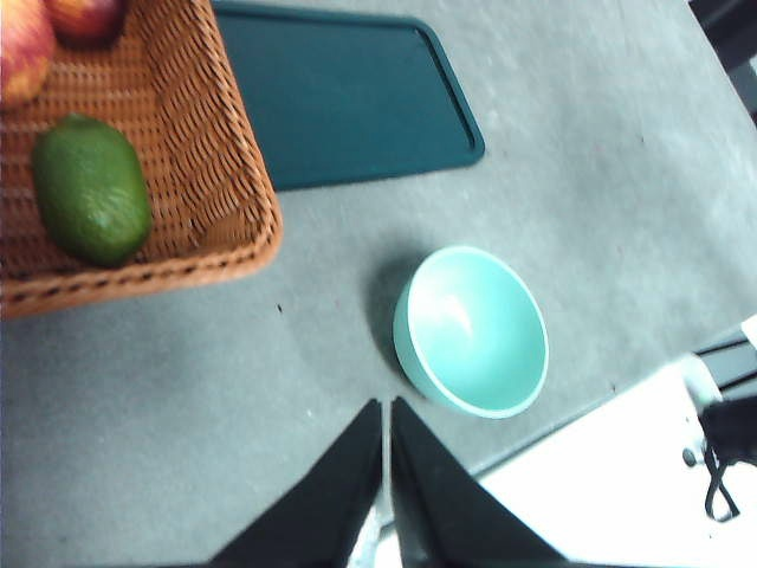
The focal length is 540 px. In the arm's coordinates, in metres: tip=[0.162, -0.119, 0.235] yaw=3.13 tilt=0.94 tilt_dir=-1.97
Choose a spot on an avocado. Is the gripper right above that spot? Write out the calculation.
Avocado: at (90, 188)
Where the gripper would land: (207, 504)
Gap right in the image ≈ -0.090 m
Gap up in the image ≈ 0.134 m
Image right, in the arm's axes = (cos(yaw), sin(yaw)) = (cos(3.13), sin(3.13)) = (-1.000, 0.012)
Image up, in the arm's axes = (-sin(yaw), cos(yaw)) = (-0.012, -1.000)
Move = gap right * image right + gap up * image up = -0.090 * (-1.000, 0.012) + 0.134 * (-0.012, -1.000) = (0.088, -0.135) m
Goal = tip + move = (0.162, -0.119) + (0.088, -0.135) = (0.250, -0.254) m
Length of the move = sqrt(0.088^2 + (-0.135)^2) = 0.161 m
Lined up (within 0.02 m)? 0.161 >= 0.02, so no
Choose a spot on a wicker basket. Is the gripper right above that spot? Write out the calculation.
Wicker basket: at (226, 178)
Where the gripper would land: (207, 504)
Gap right in the image ≈ -0.026 m (measured parallel to the ground, though from here the point appears right of the landing spot)
Gap up in the image ≈ 0.177 m
Image right, in the arm's axes = (cos(yaw), sin(yaw)) = (cos(3.13), sin(3.13)) = (-1.000, 0.012)
Image up, in the arm's axes = (-sin(yaw), cos(yaw)) = (-0.012, -1.000)
Move = gap right * image right + gap up * image up = -0.026 * (-1.000, 0.012) + 0.177 * (-0.012, -1.000) = (0.024, -0.177) m
Goal = tip + move = (0.162, -0.119) + (0.024, -0.177) = (0.186, -0.296) m
Length of the move = sqrt(0.024^2 + (-0.177)^2) = 0.179 m
Lined up (within 0.02 m)? 0.179 >= 0.02, so no
